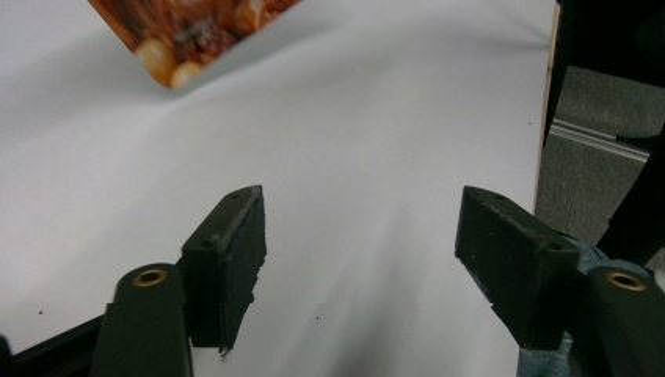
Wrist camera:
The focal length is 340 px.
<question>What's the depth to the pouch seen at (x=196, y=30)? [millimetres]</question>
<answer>214 mm</answer>
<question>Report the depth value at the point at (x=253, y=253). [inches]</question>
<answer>3.5 in</answer>
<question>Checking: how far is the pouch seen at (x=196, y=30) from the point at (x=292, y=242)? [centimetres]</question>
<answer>15.2 cm</answer>
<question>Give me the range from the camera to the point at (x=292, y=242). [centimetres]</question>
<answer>15.9 cm</answer>
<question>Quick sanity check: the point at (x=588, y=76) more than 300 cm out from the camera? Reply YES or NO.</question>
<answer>NO</answer>
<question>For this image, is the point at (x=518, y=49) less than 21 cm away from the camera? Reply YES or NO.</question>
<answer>NO</answer>
